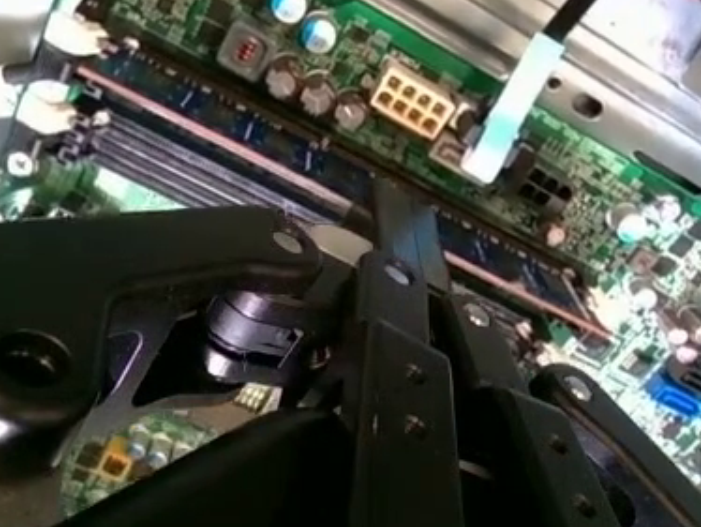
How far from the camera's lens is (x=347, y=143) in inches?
7.33

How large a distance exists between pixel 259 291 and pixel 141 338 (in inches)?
0.73

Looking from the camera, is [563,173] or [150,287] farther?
[563,173]

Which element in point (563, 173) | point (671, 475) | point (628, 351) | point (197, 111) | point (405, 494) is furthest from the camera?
point (628, 351)

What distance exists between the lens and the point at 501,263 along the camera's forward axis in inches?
7.16

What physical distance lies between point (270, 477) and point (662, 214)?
0.16 metres

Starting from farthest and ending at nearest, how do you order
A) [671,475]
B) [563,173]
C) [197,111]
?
1. [563,173]
2. [197,111]
3. [671,475]

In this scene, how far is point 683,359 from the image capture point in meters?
0.22

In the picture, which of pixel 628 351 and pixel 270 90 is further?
pixel 628 351

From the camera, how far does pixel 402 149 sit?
0.19 meters

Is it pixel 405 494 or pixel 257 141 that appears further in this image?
pixel 257 141

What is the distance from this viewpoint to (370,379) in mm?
89

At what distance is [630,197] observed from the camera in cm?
20.2

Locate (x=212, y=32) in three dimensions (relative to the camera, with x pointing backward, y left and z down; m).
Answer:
(-0.178, 0.033, -0.056)

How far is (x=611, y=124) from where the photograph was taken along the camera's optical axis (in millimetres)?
201

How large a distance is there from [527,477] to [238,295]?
4.5 centimetres

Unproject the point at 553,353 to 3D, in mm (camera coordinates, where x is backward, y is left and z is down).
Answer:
(-207, -57, 25)

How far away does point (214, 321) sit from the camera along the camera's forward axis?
106 mm

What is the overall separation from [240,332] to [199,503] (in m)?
0.04

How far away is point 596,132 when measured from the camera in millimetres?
201

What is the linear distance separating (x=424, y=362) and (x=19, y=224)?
5.2 cm

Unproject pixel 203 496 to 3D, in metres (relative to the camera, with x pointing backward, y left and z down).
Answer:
(-0.071, 0.014, 0.022)
